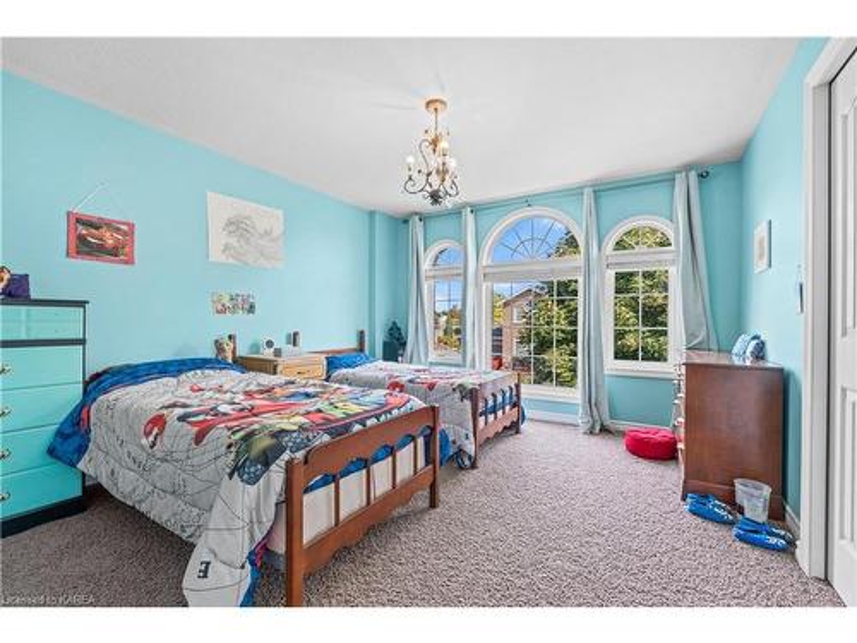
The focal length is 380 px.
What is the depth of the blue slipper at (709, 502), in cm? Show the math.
Edge pixels: (684, 501), (731, 507)
Actual span across the line of sight ≈ 29.5 cm
Apparent span = √((731 − 684)² + (507 − 501)²) = 47 px
Distance from the camera = focal length × actual span ÷ apparent span = 380 × 29.5 ÷ 47 = 238.5 cm
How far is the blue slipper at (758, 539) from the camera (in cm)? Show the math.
Edge pixels: (733, 531), (790, 547)
Actual span across the line of sight ≈ 30.8 cm
Apparent span = √((790 − 733)² + (547 − 531)²) = 59 px
Distance from the camera = focal length × actual span ÷ apparent span = 380 × 30.8 ÷ 59 = 198.4 cm
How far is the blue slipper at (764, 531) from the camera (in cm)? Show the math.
Edge pixels: (737, 522), (793, 538)
Actual span across the line of sight ≈ 32.0 cm
Apparent span = √((793 − 737)² + (538 − 522)²) = 58 px
Distance from the camera = focal length × actual span ÷ apparent span = 380 × 32.0 ÷ 58 = 209.7 cm
